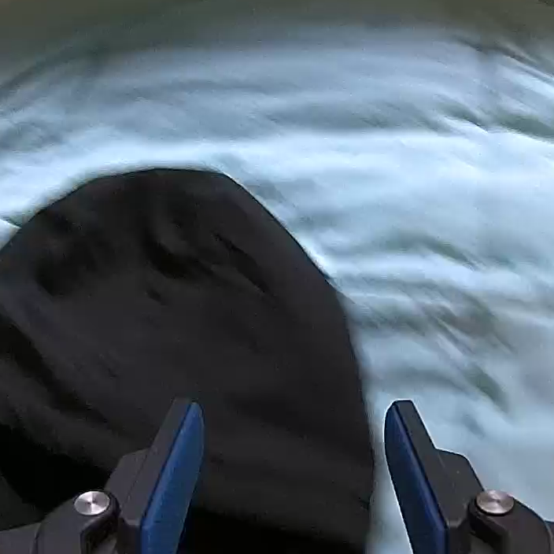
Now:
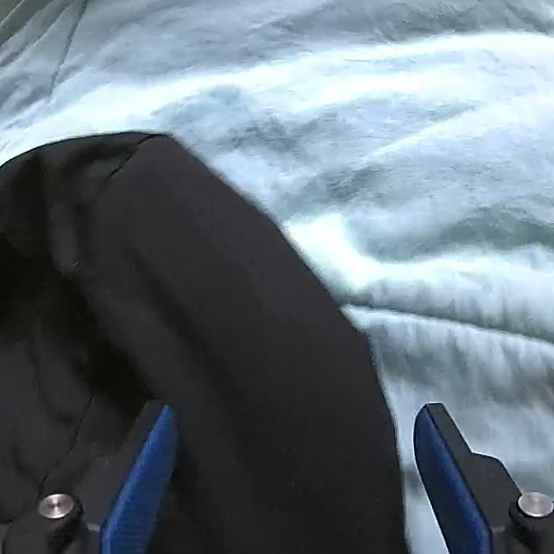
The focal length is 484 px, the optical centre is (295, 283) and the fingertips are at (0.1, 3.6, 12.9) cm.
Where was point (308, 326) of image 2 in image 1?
[308, 314]
